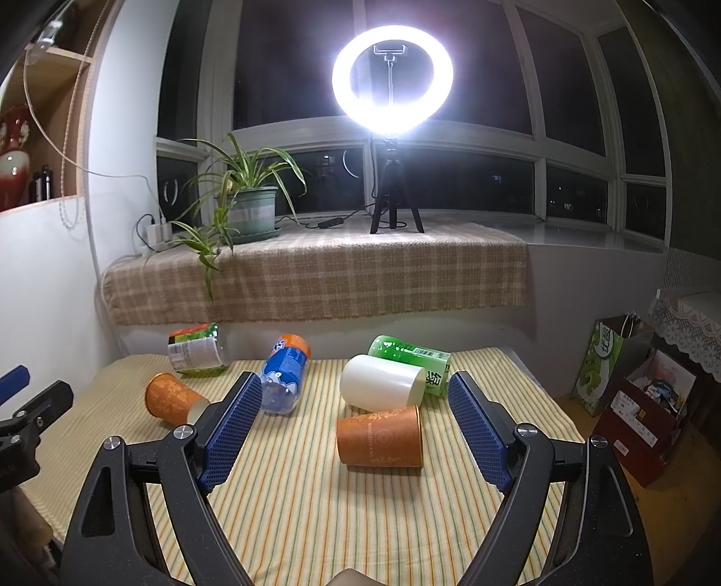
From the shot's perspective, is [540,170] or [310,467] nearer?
[310,467]

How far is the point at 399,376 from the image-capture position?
317 mm

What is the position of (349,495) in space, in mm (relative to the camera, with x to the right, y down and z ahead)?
(-6, 201, 234)

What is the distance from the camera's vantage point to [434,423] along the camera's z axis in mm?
325

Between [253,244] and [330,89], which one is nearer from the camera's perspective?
[253,244]

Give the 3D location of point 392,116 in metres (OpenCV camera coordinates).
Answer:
(0.075, -0.369, 0.467)

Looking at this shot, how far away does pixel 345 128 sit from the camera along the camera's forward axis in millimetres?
1032

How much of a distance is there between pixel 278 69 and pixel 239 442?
4.756 feet

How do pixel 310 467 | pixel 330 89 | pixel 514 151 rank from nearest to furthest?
pixel 310 467
pixel 330 89
pixel 514 151

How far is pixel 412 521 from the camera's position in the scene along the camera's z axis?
7.80 inches

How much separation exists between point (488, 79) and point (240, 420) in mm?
1632

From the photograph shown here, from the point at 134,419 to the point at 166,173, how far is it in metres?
0.848

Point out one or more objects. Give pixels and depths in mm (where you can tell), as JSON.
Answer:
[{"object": "blue bottle", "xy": [285, 374], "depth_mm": 346}, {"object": "cloth-covered sill", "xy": [316, 280], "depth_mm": 473}, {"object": "white cup", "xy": [382, 383], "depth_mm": 320}, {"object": "plant", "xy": [246, 205], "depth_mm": 541}, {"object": "green bottle", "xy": [412, 361]}, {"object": "green-labelled can", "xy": [196, 348], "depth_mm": 404}]

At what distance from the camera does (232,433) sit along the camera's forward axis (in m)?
0.084

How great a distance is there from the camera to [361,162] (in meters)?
1.124

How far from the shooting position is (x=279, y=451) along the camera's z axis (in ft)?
0.952

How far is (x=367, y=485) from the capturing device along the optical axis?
0.804 ft

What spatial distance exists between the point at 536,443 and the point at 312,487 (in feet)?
0.844
